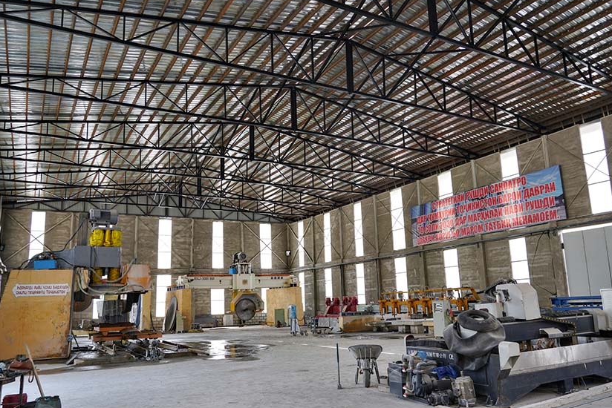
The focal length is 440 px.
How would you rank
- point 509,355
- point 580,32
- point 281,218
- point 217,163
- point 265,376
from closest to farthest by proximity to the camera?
point 509,355
point 265,376
point 580,32
point 217,163
point 281,218

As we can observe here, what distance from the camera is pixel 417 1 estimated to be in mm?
14212

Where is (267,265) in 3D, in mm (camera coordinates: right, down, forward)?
(-3499, 5674, 40986)

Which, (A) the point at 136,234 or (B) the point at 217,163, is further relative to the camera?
(A) the point at 136,234

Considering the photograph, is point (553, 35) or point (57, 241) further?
point (57, 241)

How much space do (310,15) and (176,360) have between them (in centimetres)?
1209

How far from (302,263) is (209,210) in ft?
31.4

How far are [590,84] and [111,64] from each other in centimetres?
1773

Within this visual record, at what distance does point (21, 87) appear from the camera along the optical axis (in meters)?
16.5

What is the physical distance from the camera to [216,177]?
27863 millimetres

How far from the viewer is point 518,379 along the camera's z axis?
6.45 m

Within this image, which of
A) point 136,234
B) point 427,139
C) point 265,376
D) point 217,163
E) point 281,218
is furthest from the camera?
point 281,218

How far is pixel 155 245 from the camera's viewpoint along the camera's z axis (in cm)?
3651

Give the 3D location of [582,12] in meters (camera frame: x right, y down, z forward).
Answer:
(8.91, -6.15, 14.08)

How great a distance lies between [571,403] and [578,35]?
13629 mm

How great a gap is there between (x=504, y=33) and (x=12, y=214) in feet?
110

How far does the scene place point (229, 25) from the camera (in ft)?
46.3

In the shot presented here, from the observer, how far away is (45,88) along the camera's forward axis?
17.7 m

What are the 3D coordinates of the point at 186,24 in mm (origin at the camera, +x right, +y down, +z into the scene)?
(-3764, -5667, 14252)

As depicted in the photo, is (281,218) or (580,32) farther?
(281,218)

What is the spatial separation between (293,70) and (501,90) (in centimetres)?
915

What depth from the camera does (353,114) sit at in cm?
2181

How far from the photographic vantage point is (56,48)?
15282 mm
